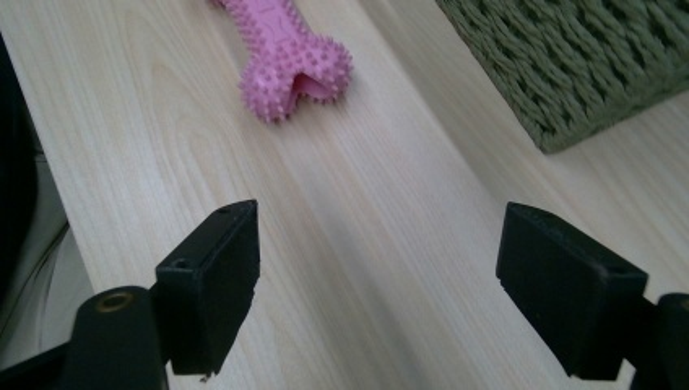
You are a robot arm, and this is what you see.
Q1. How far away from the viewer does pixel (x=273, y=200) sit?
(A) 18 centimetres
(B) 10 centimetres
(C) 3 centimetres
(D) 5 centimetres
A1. (A)

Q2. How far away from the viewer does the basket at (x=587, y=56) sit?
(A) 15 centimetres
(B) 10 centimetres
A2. (A)

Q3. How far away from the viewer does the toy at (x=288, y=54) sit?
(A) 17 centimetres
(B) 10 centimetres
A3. (A)

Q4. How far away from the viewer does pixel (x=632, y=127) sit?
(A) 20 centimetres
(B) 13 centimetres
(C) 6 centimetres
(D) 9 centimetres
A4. (A)

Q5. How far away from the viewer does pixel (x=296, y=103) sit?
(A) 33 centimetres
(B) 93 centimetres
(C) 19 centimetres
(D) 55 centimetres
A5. (C)

